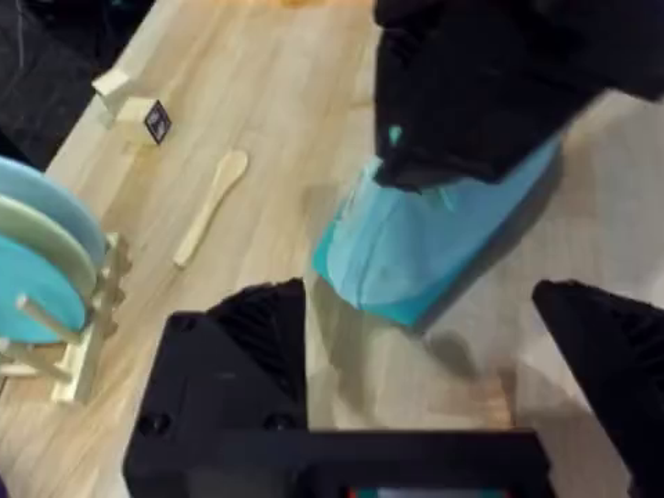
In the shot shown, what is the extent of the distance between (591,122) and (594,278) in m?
0.133

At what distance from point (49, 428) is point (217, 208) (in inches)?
7.43

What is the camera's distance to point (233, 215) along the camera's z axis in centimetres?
38.3

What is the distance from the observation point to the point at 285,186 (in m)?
0.391

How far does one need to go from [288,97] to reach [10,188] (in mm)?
243

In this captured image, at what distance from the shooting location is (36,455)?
0.987 feet

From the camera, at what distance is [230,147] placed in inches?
16.75

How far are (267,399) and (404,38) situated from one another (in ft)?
0.500

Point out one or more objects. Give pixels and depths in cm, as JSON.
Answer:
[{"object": "dark tag", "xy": [158, 122], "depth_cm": 43.7}]

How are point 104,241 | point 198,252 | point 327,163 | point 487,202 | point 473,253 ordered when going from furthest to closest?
point 327,163, point 198,252, point 104,241, point 473,253, point 487,202

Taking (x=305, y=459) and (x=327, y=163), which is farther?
(x=327, y=163)

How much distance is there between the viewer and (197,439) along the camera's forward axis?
0.335ft

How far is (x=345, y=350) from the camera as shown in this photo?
308mm

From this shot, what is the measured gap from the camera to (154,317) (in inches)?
13.53

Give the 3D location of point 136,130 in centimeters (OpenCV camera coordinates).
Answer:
(-17.1, -10.3, 43.3)

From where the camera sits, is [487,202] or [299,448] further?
[487,202]

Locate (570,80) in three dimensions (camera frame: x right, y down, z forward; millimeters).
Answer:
(66, -47, 144)

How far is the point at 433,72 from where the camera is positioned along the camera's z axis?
0.164 meters
